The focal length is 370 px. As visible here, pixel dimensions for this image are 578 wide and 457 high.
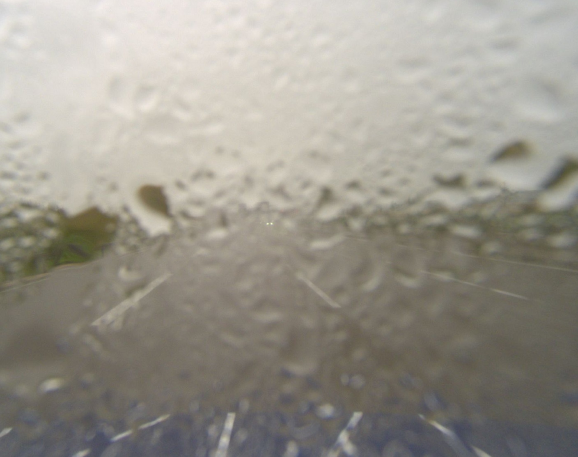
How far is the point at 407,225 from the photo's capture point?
2418 cm

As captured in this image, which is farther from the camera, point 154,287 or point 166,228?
point 166,228

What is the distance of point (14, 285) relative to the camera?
10.0m

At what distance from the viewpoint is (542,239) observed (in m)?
14.0

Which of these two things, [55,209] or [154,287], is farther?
[55,209]

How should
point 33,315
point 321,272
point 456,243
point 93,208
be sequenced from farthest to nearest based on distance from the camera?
point 93,208, point 456,243, point 321,272, point 33,315

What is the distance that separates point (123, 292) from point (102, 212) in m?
33.9

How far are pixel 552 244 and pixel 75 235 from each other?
2565cm

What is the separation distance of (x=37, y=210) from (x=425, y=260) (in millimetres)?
25557

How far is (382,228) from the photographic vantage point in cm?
2813

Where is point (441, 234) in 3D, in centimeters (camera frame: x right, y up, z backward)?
(740, -28, -2038)

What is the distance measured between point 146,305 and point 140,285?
2598 mm

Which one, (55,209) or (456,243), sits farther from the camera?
(55,209)

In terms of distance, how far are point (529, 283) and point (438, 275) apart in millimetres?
1980

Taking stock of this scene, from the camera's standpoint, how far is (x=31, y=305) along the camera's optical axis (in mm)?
7343

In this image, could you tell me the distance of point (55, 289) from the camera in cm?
927

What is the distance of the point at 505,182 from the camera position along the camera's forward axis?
55268 mm

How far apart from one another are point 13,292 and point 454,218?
1908 centimetres

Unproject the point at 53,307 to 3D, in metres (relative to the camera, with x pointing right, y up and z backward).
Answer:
(-4.93, -1.65, -7.11)

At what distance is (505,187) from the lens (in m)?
55.1

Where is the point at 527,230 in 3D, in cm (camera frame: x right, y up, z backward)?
(841, -5, -1509)

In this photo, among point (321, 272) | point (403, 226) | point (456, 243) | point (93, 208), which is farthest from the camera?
point (93, 208)

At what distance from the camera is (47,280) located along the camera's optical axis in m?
10.7
